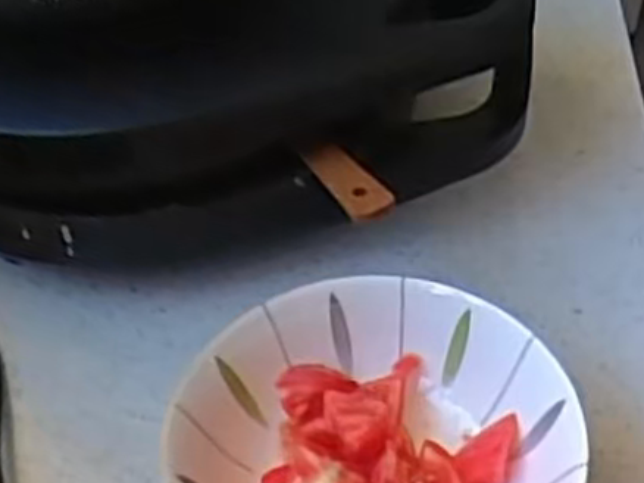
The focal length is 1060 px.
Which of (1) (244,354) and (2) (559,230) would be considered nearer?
(1) (244,354)

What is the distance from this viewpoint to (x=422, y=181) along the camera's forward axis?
0.58 metres

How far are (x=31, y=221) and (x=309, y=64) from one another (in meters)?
0.17

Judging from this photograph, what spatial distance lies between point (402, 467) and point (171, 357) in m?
0.15

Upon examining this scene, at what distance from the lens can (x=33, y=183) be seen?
0.54 meters

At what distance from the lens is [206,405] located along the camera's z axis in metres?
0.49

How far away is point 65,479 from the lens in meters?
0.52

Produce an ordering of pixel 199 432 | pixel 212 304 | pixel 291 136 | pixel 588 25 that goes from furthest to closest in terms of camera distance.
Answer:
pixel 588 25 > pixel 212 304 > pixel 291 136 > pixel 199 432

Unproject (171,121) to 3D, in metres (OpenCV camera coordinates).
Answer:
(-0.074, -0.059, 0.521)

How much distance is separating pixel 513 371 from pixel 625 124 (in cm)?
25.9

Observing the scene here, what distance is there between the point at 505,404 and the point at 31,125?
264 millimetres

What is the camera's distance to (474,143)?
1.918 feet

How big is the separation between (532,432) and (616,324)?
0.11 m

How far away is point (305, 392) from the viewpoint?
50.7 cm

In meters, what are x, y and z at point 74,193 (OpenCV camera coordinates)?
(-0.125, -0.024, 0.534)

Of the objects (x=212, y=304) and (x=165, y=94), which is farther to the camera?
(x=212, y=304)

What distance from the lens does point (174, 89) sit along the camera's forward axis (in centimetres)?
52.5

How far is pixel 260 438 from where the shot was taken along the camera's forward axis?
20.00 inches

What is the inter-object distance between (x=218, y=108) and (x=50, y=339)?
16.7 centimetres

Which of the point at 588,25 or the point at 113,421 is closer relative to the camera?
the point at 113,421

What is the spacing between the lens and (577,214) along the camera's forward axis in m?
0.64

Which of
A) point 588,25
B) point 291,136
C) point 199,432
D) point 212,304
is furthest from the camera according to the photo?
point 588,25

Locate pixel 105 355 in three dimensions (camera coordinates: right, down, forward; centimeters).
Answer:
(-11.9, 6.2, 57.8)
